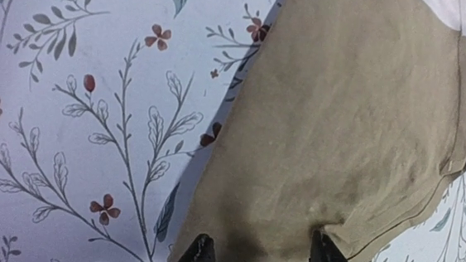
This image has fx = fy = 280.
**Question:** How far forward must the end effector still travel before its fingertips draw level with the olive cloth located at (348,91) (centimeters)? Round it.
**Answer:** 7 cm

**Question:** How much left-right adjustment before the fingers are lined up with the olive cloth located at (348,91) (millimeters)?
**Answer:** Right by 45 mm

